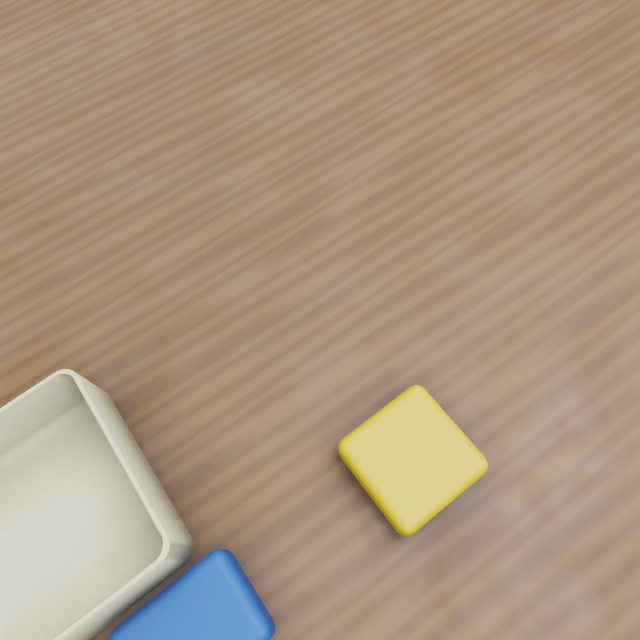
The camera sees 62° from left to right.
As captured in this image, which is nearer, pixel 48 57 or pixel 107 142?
pixel 107 142

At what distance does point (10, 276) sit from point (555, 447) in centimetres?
37.2

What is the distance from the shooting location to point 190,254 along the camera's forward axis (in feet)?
1.218

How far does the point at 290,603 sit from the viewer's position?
277 millimetres

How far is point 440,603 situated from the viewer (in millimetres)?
271

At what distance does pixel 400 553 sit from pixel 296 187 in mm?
251

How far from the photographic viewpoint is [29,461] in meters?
0.316

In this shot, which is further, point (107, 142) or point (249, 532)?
point (107, 142)

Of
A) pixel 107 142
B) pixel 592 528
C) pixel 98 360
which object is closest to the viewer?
pixel 592 528

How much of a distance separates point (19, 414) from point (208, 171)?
0.211 metres

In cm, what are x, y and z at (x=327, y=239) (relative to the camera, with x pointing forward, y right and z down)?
(36.7, 0.5, -5.5)

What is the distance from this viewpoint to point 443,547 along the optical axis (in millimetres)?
282

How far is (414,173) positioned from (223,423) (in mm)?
219

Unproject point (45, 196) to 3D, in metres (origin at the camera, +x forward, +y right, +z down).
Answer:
(0.404, -0.207, -0.093)

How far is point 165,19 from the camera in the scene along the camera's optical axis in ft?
1.567

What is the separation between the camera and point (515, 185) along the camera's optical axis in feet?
1.224

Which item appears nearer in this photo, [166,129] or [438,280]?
[438,280]

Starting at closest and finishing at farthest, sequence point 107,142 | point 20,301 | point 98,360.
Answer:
point 98,360 → point 20,301 → point 107,142

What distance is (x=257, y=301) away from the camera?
0.352 metres

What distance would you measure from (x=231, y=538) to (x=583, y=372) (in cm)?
22.3

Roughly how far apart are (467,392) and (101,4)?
0.477 meters

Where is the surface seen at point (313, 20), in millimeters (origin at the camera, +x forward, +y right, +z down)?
(461, -6, -259)

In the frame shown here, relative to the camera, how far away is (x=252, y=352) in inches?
13.26
